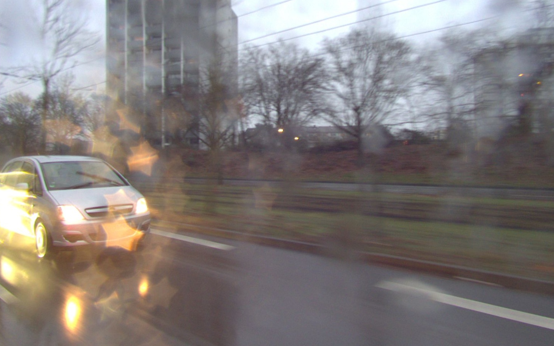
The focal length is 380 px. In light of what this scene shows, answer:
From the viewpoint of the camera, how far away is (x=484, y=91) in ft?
104

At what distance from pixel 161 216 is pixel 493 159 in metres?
23.5

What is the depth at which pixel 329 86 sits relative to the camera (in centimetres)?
2749

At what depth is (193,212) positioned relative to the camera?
1017 centimetres

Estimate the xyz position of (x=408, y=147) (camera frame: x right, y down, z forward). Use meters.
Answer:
(10.75, -2.05, 30.89)

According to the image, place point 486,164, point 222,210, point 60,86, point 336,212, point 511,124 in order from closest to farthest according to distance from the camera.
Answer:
point 336,212
point 222,210
point 486,164
point 511,124
point 60,86

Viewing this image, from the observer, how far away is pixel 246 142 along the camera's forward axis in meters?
36.9

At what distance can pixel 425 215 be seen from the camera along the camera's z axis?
355 inches

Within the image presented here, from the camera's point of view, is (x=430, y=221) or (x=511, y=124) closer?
(x=430, y=221)

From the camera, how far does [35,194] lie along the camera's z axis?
6.48 metres

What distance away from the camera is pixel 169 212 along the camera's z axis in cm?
1003

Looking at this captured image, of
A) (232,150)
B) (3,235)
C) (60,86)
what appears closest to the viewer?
(3,235)

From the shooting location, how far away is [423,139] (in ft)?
109

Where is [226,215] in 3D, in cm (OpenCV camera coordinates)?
(-123, 100, 929)

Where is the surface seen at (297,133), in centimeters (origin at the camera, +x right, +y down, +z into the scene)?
(208, -388, 3813)

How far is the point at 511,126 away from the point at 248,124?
21341mm

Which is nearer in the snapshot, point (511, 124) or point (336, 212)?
point (336, 212)

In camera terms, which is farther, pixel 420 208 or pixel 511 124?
pixel 511 124

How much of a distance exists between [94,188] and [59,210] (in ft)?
2.64

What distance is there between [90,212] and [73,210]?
0.29 m

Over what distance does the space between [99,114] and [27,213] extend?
47.2 m

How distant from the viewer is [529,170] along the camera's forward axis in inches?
895

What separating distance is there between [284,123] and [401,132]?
1166 cm
